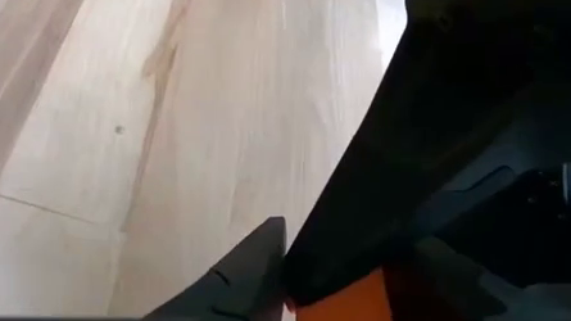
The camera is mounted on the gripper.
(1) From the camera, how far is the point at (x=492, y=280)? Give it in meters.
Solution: 0.069 meters.
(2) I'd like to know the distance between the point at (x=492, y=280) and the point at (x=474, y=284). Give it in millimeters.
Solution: 4 millimeters.
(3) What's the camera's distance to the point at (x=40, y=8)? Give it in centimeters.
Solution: 17.0 centimeters.
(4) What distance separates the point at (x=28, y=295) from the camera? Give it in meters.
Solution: 0.132 meters.
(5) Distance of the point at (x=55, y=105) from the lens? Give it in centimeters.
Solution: 16.0 centimeters.
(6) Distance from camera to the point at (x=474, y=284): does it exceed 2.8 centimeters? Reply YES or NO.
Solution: YES.
